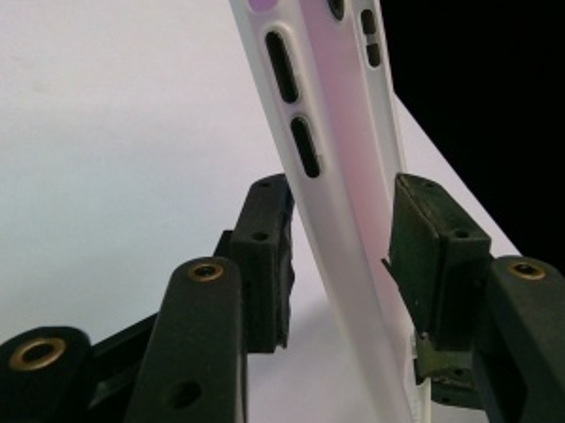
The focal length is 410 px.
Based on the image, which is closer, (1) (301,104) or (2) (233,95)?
(1) (301,104)

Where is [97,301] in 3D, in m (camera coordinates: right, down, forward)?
(-0.077, 0.038, 0.179)

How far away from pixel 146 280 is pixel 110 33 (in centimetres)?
17.6

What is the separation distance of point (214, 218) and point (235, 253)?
0.165 metres

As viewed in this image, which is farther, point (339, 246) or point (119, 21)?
point (119, 21)

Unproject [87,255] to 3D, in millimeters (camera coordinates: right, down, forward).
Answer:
(-85, 19, 187)

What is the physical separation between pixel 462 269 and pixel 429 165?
42.0 cm

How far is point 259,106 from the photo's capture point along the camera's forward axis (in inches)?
12.95

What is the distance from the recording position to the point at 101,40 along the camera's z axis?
0.267 meters

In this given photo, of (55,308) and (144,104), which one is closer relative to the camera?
(55,308)

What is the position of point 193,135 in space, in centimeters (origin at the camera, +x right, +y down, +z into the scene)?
(-5.6, -4.9, 26.9)

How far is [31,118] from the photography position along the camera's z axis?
0.688ft

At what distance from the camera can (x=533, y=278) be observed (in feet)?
0.219

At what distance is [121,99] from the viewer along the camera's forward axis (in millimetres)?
250

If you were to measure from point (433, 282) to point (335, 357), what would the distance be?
17.0cm

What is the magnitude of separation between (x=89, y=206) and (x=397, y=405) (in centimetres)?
16.1

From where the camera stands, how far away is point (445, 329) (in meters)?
0.081

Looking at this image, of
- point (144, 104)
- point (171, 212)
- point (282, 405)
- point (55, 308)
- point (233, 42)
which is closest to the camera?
point (55, 308)

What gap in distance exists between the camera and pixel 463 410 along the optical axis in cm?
26.9

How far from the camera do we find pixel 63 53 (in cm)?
24.4

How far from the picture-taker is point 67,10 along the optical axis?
26.6 centimetres

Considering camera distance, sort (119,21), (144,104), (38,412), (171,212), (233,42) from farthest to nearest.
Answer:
(233,42), (119,21), (144,104), (171,212), (38,412)

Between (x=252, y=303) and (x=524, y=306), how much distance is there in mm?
47
